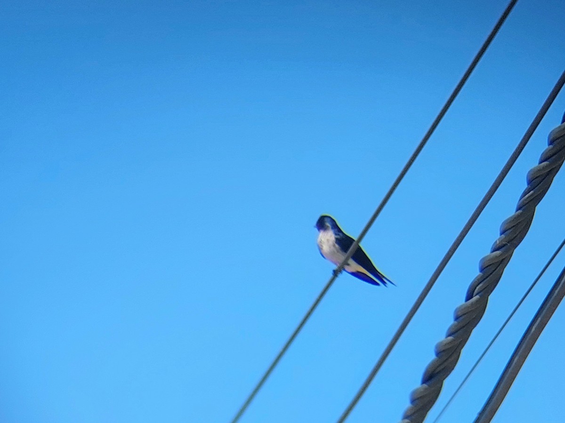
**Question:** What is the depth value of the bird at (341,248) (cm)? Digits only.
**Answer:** 97.0

